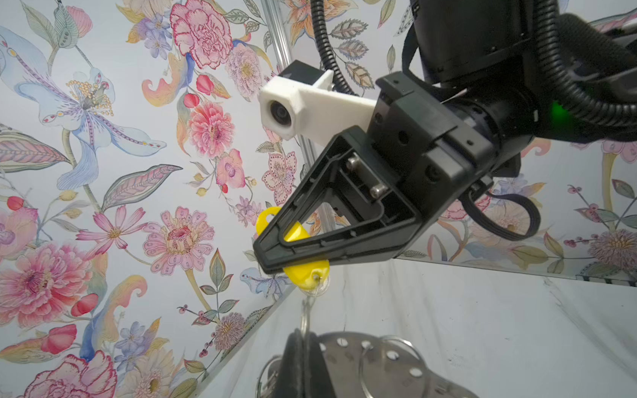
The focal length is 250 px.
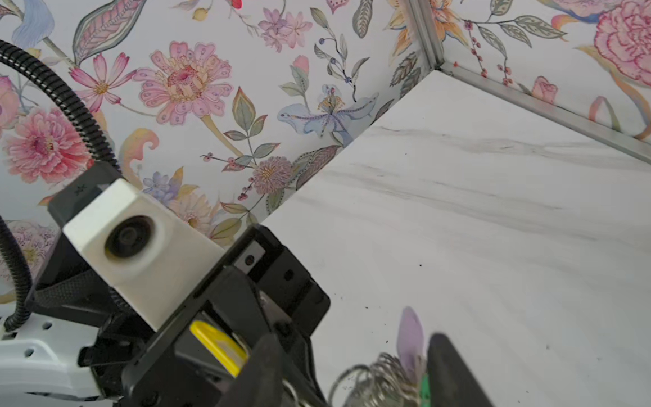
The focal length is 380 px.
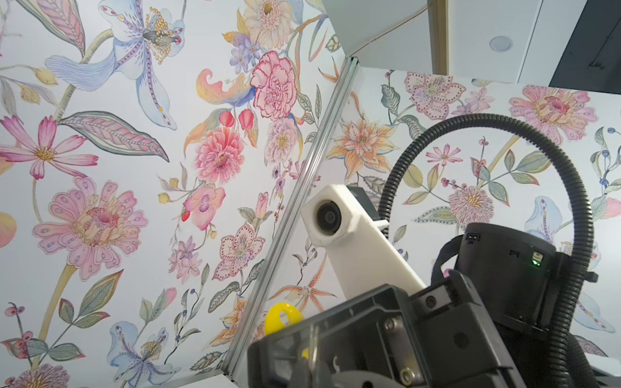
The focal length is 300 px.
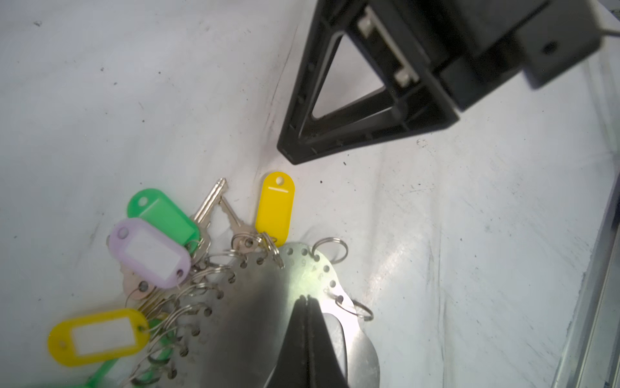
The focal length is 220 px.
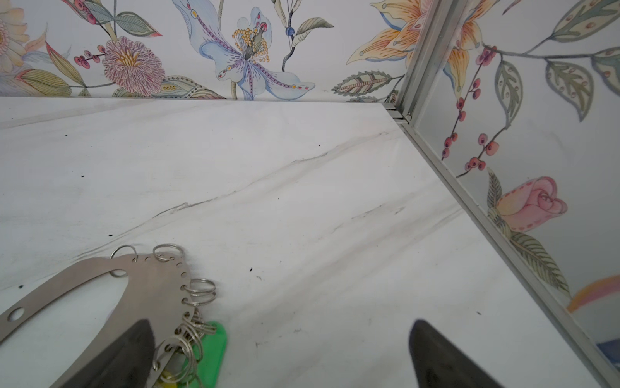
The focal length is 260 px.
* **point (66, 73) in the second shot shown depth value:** 56 centimeters.
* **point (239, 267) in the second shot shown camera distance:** 24 centimeters.
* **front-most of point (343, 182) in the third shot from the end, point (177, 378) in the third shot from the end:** Point (177, 378) in the third shot from the end.
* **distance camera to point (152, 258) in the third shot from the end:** 56 centimeters.
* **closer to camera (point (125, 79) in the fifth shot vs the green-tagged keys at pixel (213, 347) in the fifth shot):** The green-tagged keys at pixel (213, 347) in the fifth shot.
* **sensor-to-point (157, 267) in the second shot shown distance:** 20 centimeters.
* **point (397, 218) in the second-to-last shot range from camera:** 17 centimeters.
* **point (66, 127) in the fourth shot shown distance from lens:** 14 centimeters.
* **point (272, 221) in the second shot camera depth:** 78 centimeters.
